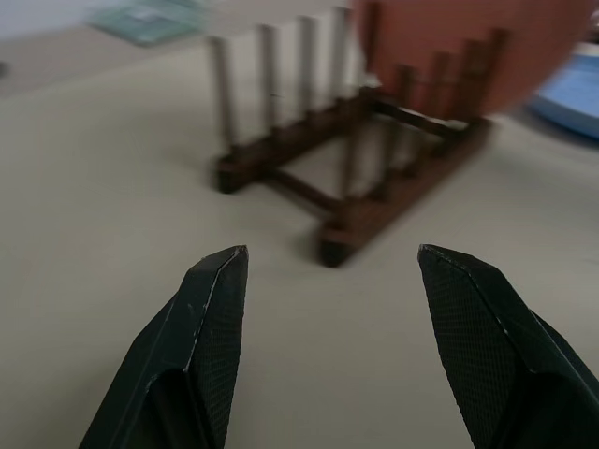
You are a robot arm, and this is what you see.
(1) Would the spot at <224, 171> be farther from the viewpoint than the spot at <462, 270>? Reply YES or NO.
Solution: YES
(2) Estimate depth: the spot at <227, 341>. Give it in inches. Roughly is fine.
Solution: 3
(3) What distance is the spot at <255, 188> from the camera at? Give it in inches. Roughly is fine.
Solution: 10
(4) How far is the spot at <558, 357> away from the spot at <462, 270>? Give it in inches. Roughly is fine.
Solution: 1
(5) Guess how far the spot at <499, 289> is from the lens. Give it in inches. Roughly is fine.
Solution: 3
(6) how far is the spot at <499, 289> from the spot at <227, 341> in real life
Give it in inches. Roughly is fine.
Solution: 2
